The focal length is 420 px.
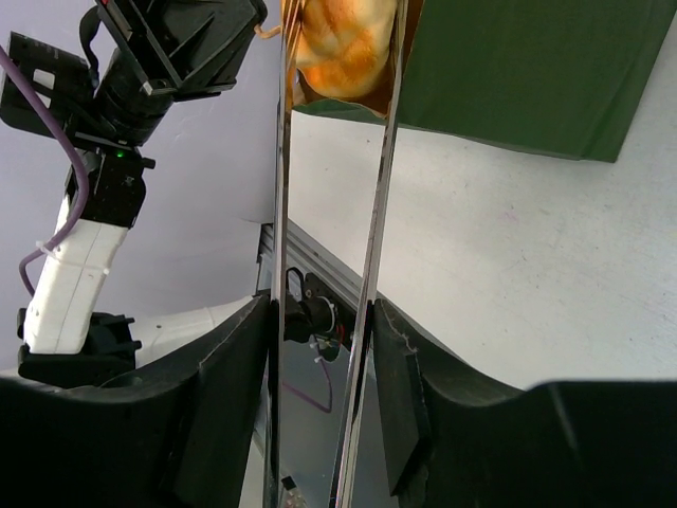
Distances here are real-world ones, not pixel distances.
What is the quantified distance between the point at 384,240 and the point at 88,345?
419 mm

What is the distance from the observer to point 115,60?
1.065 ft

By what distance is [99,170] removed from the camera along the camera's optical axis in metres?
0.376

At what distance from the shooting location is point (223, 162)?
2.722 ft

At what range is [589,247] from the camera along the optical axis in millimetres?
393

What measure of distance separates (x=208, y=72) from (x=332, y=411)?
644mm

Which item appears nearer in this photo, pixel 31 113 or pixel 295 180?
pixel 31 113

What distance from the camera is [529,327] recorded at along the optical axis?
1.476 feet

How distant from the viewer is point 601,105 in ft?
1.017

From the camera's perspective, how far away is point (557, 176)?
1.350 feet

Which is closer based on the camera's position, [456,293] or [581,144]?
[581,144]

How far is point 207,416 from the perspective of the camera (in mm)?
78

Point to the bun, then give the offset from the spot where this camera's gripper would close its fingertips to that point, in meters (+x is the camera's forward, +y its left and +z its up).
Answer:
(339, 42), offset (0.025, -0.006, 0.108)

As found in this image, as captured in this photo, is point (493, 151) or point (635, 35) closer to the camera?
point (635, 35)

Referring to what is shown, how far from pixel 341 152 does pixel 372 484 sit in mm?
561

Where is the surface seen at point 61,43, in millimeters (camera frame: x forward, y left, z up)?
(613, 415, 324)

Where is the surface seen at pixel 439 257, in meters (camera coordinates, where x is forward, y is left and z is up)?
(0.545, -0.132, 0.003)

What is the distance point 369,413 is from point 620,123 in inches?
21.03
